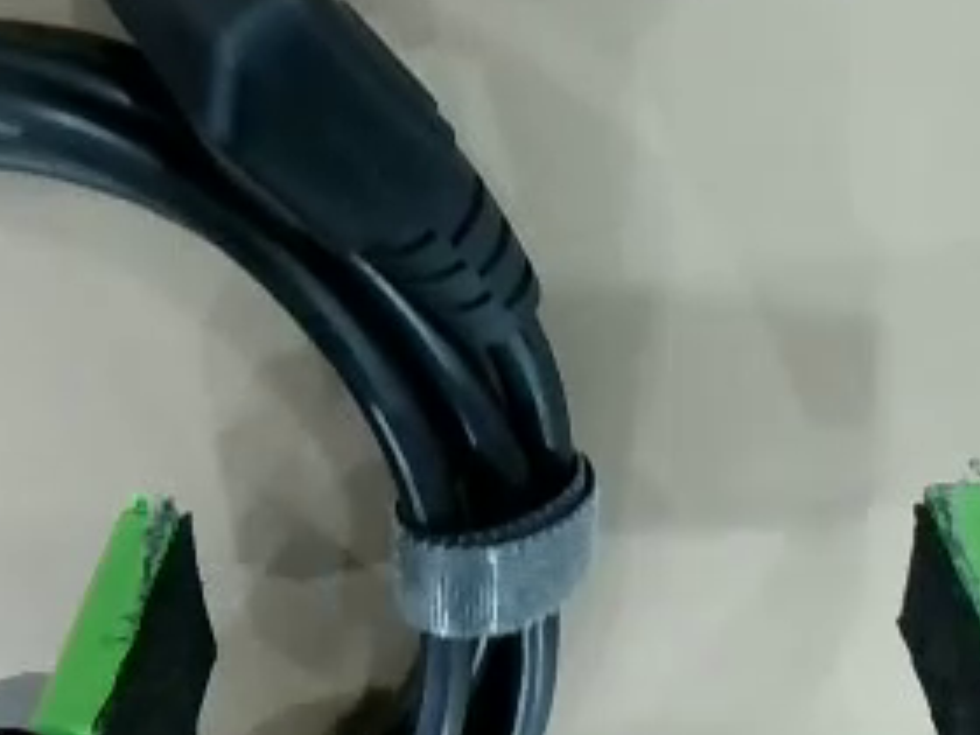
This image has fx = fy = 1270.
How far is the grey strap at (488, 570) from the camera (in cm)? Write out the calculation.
True size ≈ 2.3 cm
Opposite edges: (399, 603), (593, 532)
Apparent size = √((593 - 399)² + (603 - 532)²) = 207 px
Depth = focal length · true size / apparent size = 1270 · 2.3 / 207 = 14.1 cm
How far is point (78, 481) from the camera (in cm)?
15.3
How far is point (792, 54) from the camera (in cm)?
14.0
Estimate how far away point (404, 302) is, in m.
0.125
